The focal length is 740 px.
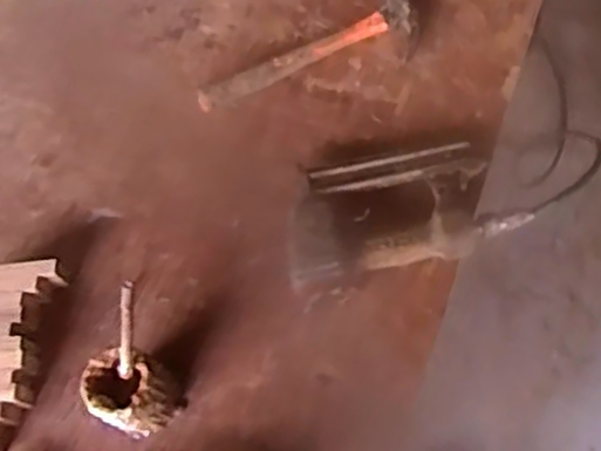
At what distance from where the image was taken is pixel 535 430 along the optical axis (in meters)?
1.444

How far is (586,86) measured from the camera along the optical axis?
167.3cm

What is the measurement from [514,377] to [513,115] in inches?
23.04

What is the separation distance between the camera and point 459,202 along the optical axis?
81.5cm

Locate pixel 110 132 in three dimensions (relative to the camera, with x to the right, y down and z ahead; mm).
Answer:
(-224, -114, 938)

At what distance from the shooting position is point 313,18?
3.169 feet

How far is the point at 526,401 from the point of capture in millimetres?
1465

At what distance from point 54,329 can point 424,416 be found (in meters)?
0.831

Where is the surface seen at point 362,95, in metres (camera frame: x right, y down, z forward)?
(0.078, -0.163, 0.919)

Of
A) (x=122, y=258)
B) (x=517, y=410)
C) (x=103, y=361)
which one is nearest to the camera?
(x=103, y=361)

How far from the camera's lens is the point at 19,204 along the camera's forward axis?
908mm

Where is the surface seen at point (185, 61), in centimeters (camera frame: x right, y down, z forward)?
(-14.1, -20.8, 95.4)

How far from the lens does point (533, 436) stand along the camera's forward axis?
1.439 meters

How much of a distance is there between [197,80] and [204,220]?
0.189 m

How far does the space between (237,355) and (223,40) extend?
1.327ft

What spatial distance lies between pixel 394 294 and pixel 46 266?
361mm

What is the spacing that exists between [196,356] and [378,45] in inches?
16.96

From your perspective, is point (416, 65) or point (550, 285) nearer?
point (416, 65)

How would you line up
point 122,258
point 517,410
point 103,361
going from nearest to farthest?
point 103,361 < point 122,258 < point 517,410

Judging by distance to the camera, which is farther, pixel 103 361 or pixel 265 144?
pixel 265 144

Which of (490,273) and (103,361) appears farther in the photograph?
(490,273)

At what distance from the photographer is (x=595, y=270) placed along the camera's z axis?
152.0 centimetres

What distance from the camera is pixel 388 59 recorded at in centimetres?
92.2
